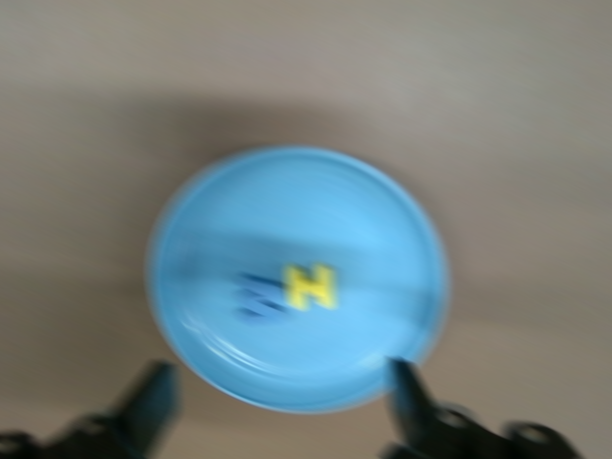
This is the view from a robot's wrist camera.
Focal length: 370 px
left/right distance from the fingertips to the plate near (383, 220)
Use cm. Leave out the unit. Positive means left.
-6.2
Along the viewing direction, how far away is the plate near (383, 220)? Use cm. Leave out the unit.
24.7
